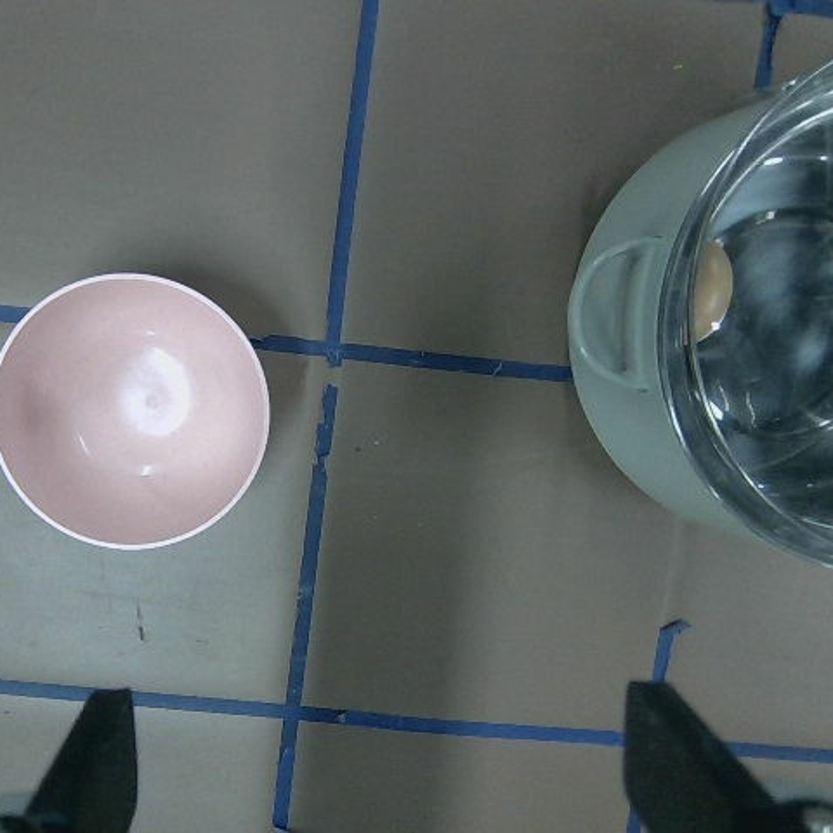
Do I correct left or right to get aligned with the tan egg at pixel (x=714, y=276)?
right
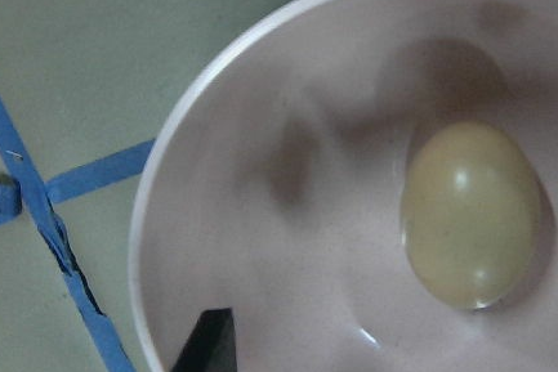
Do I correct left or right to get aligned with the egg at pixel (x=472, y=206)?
right
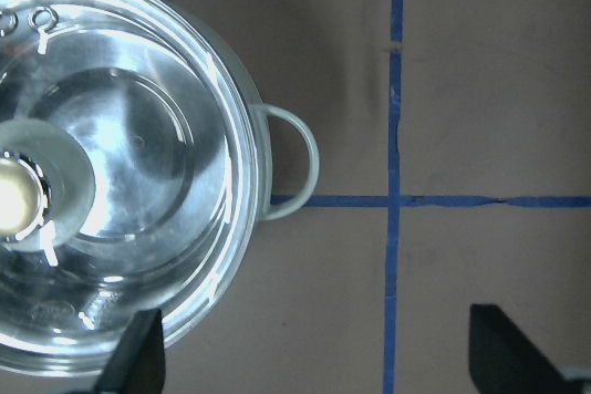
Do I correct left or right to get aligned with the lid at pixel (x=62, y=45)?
left
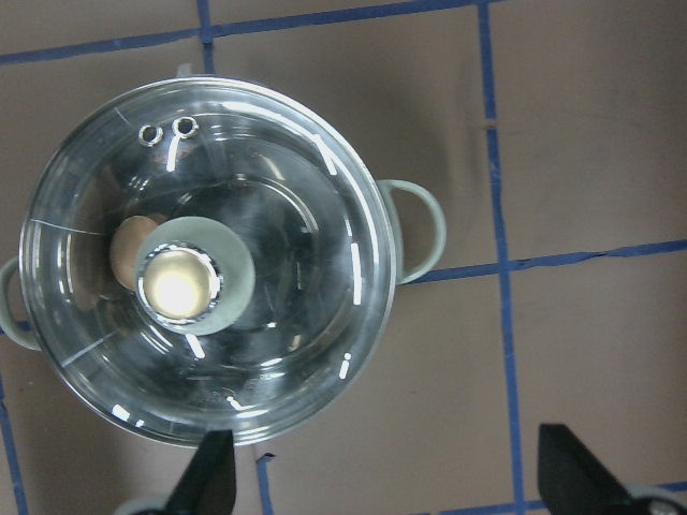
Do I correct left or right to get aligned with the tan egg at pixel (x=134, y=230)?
left
